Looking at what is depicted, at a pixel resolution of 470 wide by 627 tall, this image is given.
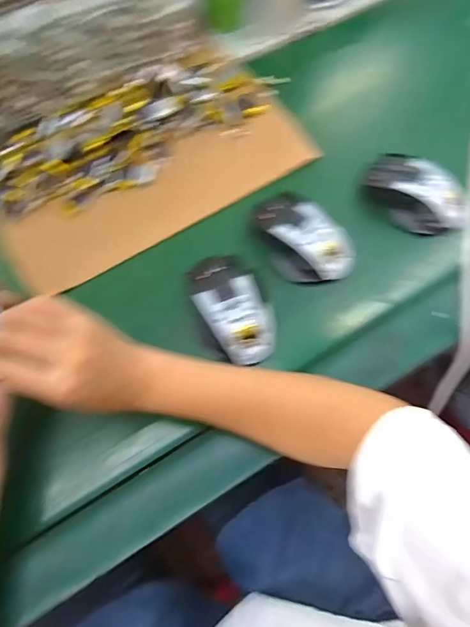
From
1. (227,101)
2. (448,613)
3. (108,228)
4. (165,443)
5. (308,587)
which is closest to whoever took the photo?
(448,613)

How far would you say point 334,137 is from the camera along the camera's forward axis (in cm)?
71.9

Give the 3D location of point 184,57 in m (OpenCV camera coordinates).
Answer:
(-0.067, -0.339, 0.540)

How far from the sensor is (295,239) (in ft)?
1.363

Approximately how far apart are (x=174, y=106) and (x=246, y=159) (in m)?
0.115

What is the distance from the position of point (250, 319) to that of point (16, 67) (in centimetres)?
40.7

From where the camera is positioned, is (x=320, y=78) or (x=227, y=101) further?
(x=320, y=78)

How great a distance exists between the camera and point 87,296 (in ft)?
1.405

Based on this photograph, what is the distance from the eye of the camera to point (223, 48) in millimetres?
579

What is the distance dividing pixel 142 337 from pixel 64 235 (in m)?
0.150

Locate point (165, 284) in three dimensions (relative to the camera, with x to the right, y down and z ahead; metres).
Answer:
(-0.075, -0.031, 0.442)

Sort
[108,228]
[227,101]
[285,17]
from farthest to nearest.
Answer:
[285,17] → [227,101] → [108,228]

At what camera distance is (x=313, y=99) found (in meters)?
0.673

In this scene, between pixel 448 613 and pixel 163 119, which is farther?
pixel 163 119

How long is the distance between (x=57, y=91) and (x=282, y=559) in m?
0.621

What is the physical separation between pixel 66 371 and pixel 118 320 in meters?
0.169

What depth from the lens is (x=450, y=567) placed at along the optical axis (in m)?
0.225

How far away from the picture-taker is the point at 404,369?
408 millimetres

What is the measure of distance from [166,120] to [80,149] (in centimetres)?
11.0

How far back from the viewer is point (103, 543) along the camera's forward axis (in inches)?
12.77

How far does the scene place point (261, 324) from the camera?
1.285ft

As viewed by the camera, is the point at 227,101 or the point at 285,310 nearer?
the point at 285,310

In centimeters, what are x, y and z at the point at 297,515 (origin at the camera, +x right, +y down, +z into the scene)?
(6.7, 21.5, 43.5)
